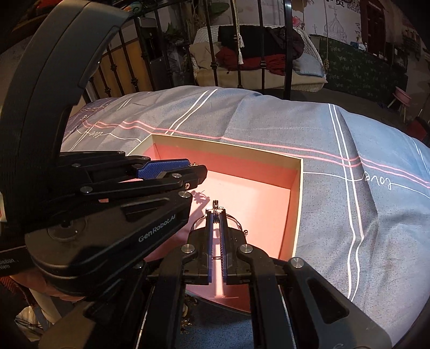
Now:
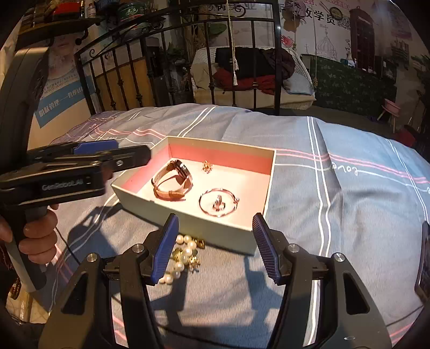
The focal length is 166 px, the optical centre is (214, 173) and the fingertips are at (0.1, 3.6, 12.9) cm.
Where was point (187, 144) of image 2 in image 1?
[177, 144]
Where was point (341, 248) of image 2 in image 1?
[365, 294]
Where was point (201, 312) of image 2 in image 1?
out of view
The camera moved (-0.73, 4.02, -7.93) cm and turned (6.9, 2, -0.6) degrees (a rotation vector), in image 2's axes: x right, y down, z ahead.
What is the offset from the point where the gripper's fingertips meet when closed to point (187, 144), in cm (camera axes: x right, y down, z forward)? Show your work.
In image 1: (177, 144)
Lens distortion: small
With the camera's turn undone = (177, 144) rotated by (-6.9, -2, 0.6) degrees = (172, 164)
Shift in y = 164 - 144 = 20 px
Pixels from centre = 164 - 173 = -9 px
Depth = (focal length * move down - pixels from centre * move ahead) / shift = (166 * 4.02 - (-9) * (-7.93)) / 20 = (667.32 - 71.37) / 20 = 595.95 / 20 = 29.8 cm
Right of the camera ≈ -4.8 cm
Down from the camera ≈ -5.4 cm
Offset = (right, down, depth) - fingertips = (-4.8, -5.4, 29.8) - (0.1, 3.6, 12.9) = (-4.9, -9.0, 16.9) cm
Is that point where the fingertips would close? no
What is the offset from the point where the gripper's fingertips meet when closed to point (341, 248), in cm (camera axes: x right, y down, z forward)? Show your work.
In image 1: (365, 294)
Lens distortion: too large to triangulate
Estimated depth ≈ 14.4 cm
Right of the camera ≈ 15.9 cm
Down from the camera ≈ 9.3 cm
Offset = (right, down, depth) - fingertips = (15.9, 9.3, 14.4) - (0.1, 3.6, 12.9) = (15.8, 5.7, 1.5) cm
Is that point where the fingertips would close? no
